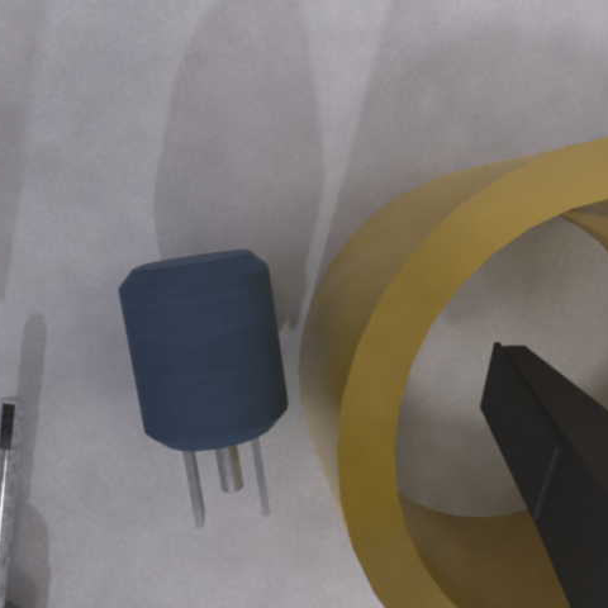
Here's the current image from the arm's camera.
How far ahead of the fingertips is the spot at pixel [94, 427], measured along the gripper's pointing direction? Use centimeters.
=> 1.1
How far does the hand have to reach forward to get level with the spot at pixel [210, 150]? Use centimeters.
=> 3.8
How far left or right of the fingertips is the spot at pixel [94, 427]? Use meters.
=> left: 0.030
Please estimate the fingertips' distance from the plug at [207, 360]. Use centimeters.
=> 1.7
